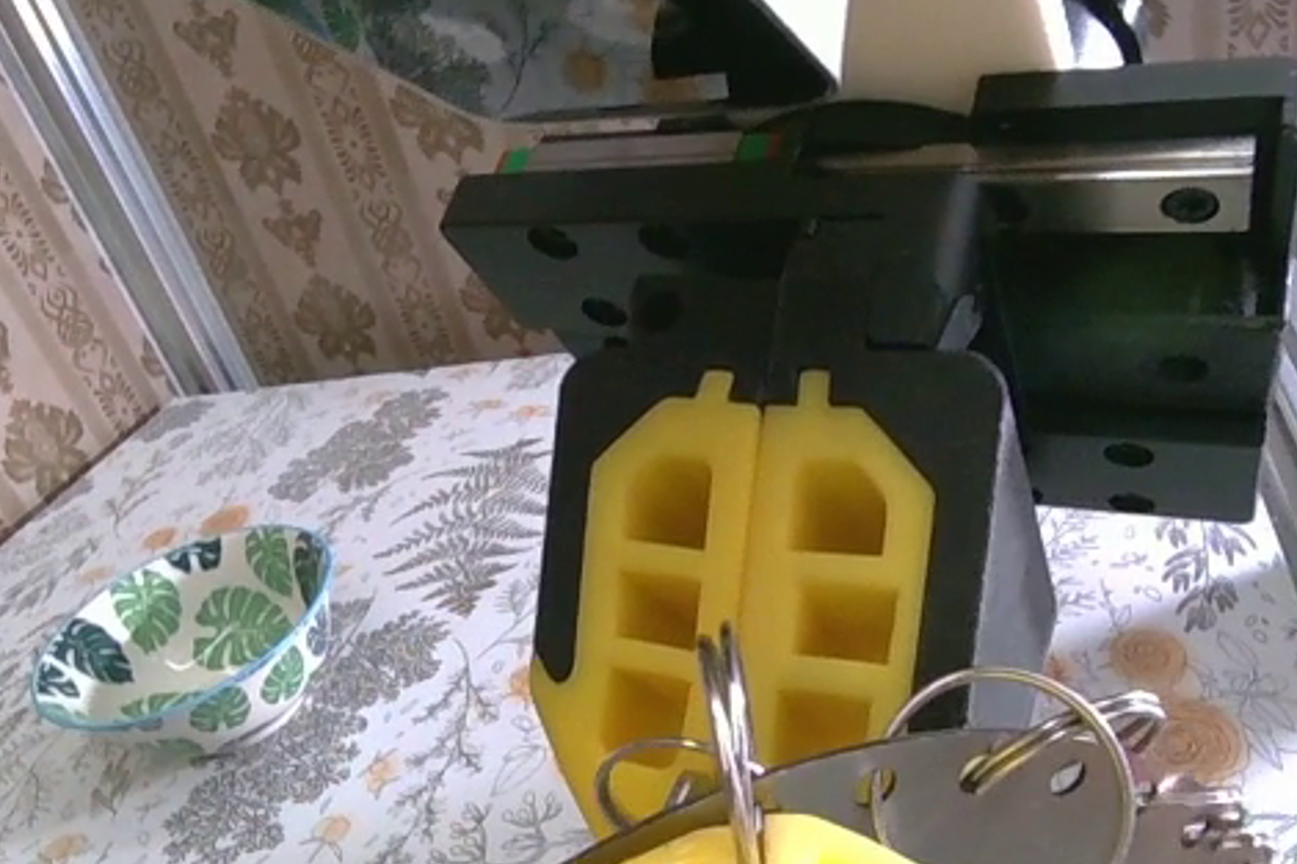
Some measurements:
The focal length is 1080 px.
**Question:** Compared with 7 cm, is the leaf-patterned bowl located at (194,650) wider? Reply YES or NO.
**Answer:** YES

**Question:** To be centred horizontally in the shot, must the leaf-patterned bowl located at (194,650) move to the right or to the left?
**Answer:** right

